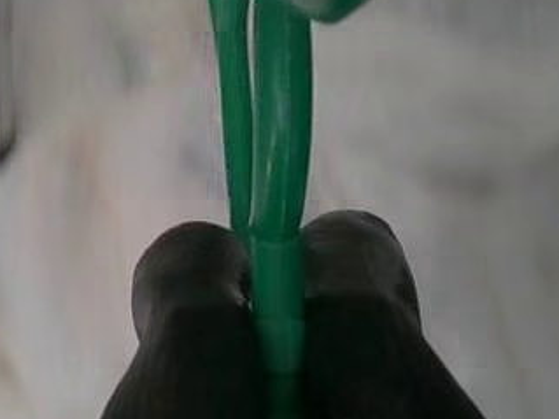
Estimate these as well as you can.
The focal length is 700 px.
(1) camera distance: the point at (279, 418) less than the point at (388, 114)?
Solution: yes
(2) How much distance separates the camera from the point at (538, 291) (m)?
Solution: Somewhere near 0.657 m.
(3) Estimate how far from the lens the point at (106, 200) is. Use m.
Solution: Estimated at 0.677 m.
(4) What is the depth value of the point at (174, 139) (m)?
Solution: Around 0.687 m.
(5) Give me the depth of the point at (470, 172). Use m.
Solution: The point at (470, 172) sits about 0.677 m away.
(6) If you measured straight from the point at (470, 172) to the point at (106, 200) with a ruler, what would you get (m)?
Solution: They're about 0.346 m apart.
